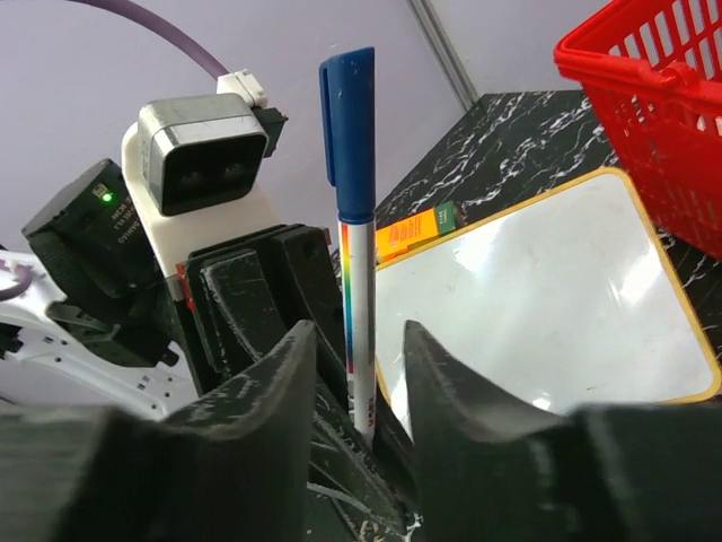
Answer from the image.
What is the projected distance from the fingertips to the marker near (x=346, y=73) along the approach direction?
0.8 in.
